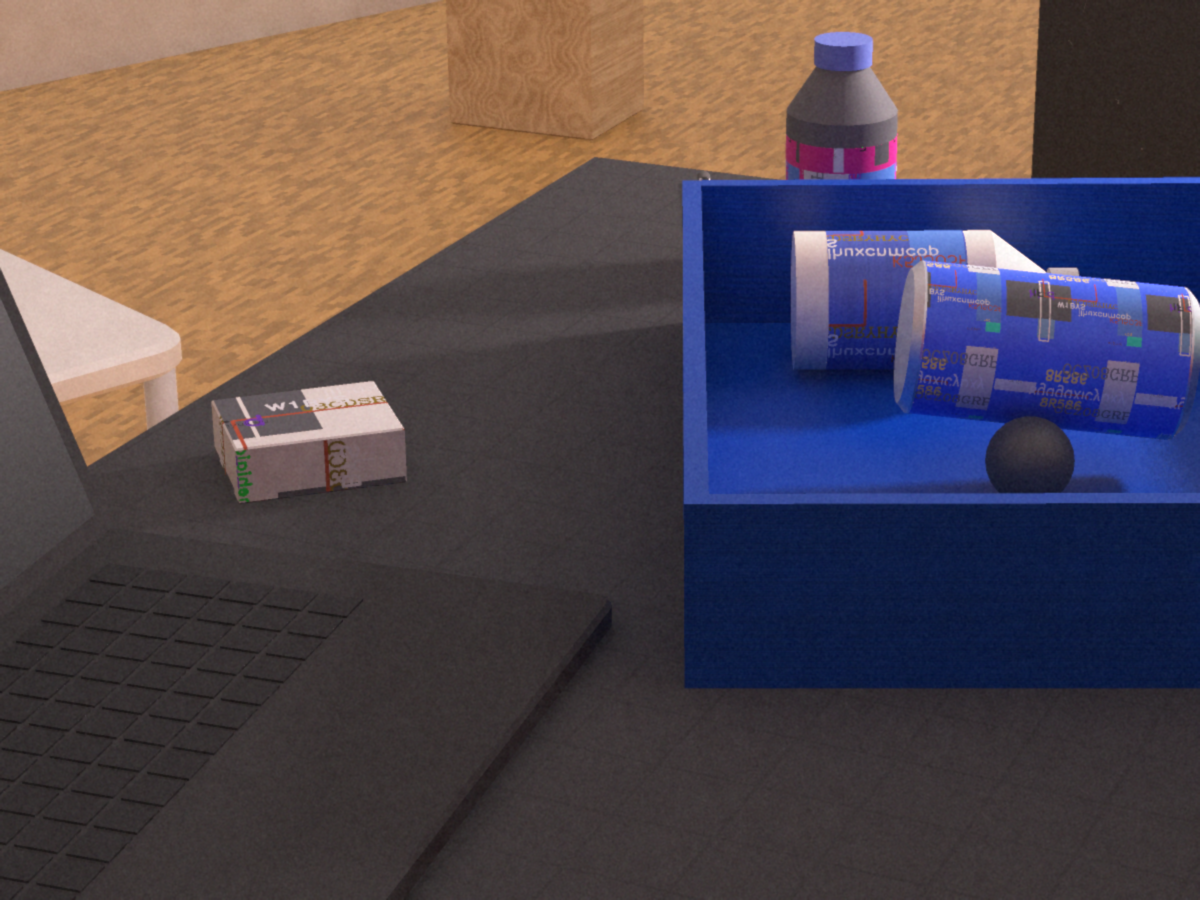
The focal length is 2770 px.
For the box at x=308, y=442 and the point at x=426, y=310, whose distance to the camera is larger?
The point at x=426, y=310.
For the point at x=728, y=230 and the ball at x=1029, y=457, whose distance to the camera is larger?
The point at x=728, y=230.
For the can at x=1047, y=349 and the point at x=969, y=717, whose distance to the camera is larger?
The can at x=1047, y=349.
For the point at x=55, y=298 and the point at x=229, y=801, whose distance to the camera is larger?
The point at x=55, y=298.
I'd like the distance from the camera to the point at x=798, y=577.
101.5 cm.
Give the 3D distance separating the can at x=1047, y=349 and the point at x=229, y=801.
41.8 cm.
